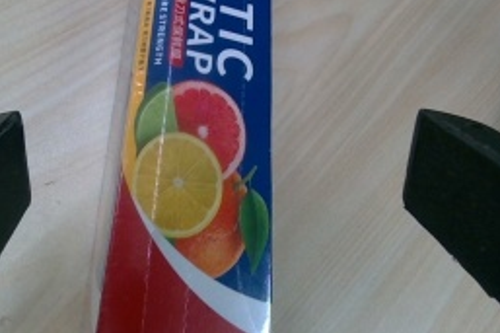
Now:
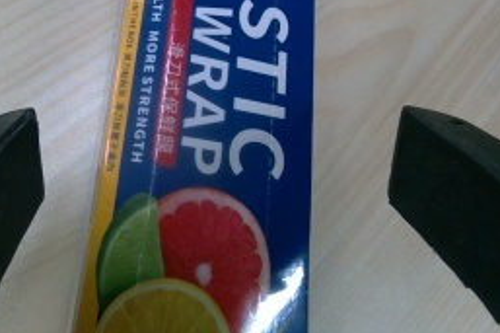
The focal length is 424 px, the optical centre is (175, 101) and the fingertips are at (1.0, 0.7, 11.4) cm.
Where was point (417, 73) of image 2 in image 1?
[355, 45]
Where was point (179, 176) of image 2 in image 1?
[185, 73]
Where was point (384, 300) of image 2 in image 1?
[334, 207]
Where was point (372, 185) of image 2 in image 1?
[324, 123]
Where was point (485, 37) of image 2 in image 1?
[407, 21]
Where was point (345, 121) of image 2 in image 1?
[301, 78]
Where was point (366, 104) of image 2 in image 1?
[317, 66]
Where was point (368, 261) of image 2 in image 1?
[322, 178]
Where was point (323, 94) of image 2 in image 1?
[285, 58]
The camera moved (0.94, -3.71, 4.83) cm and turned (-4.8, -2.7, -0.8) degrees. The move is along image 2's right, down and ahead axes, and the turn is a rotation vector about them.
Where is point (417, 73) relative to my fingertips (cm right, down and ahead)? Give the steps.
In image 1: (355, 45)
Lens distortion: small
With the camera's turn undone = (355, 45) rotated by (4.8, 2.7, 0.8) degrees = (383, 9)
Shift in y = 9 − 73 = -64 px
Pixels from centre = 9 − 101 = -92 px
Depth = (focal length × move down − pixels from centre × move ahead) / shift = (424 × (-3.71) − (-92) × 4.83) / (-64) = (-1573.04 − (-444.36)) / (-64) = -1128.68 / (-64) = 17.6 cm
Right of the camera = (x − centre x) × depth / focal length = (417 − 175) × 17.6 / 424 = 10.0 cm
Down from the camera = (y − centre y) × depth / focal length = (73 − 101) × 17.6 / 424 = -1.2 cm
From the fingertips = (right, down, depth) − fingertips = (10.0, -1.2, 17.6) − (1.0, 0.7, 11.4) = (9.0, -1.9, 6.2) cm
Would closing now pinch that exact spot? no
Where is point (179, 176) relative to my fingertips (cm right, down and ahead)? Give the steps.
In image 1: (185, 73)
Lens distortion: small
With the camera's turn undone = (185, 73) rotated by (4.8, 2.7, 0.8) degrees = (206, 37)
Shift in y = 37 − 176 = -139 px
Pixels from centre = 37 − 101 = -64 px
Depth = (focal length × move down − pixels from centre × move ahead) / shift = (424 × (-3.71) − (-64) × 4.83) / (-139) = (-1573.04 − (-309.12)) / (-139) = -1263.92 / (-139) = 9.1 cm
Right of the camera = (x − centre x) × depth / focal length = (179 − 175) × 9.1 / 424 = 0.1 cm
Down from the camera = (y − centre y) × depth / focal length = (176 − 101) × 9.1 / 424 = 1.6 cm
From the fingertips = (right, down, depth) − fingertips = (0.1, 1.6, 9.1) − (1.0, 0.7, 11.4) = (-0.9, 0.9, -2.3) cm
Would closing now pinch that exact spot? yes
